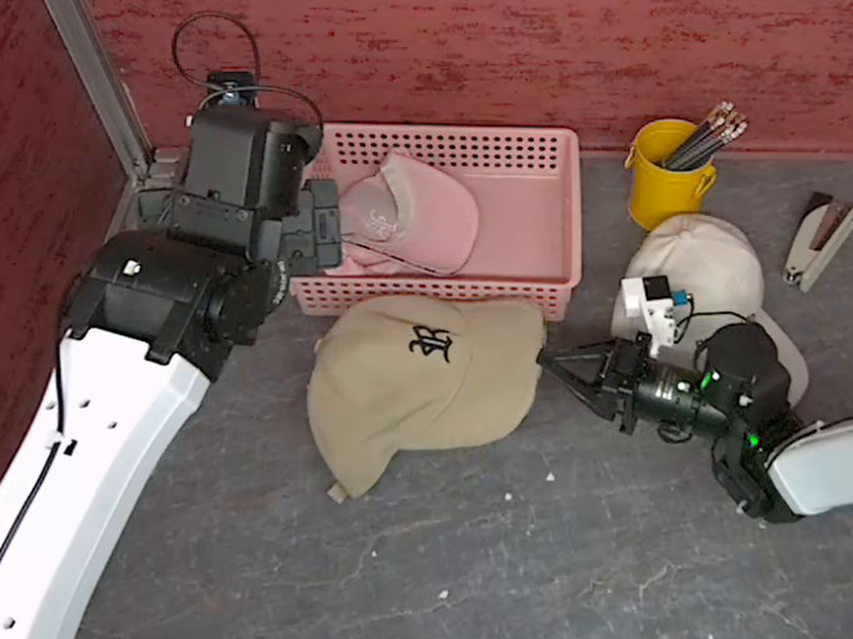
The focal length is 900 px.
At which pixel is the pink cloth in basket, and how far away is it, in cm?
(405, 218), 113.5 cm
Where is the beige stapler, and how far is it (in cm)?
(822, 230), 112.7 cm
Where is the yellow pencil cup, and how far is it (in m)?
(661, 192), 1.101 m
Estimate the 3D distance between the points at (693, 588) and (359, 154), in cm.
66.9
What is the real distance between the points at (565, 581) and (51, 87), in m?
0.812
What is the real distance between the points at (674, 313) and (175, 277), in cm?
51.7
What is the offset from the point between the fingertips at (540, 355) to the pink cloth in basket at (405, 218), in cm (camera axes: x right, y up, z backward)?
-16.7, 13.7, -27.1
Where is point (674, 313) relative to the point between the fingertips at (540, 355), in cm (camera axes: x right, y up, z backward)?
12.9, 4.0, -0.4
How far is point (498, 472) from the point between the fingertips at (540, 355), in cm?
15.9
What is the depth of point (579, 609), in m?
0.857
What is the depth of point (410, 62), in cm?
115.7
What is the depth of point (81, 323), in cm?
46.0
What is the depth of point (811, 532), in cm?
90.7
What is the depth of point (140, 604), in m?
0.855
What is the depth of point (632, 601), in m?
0.863
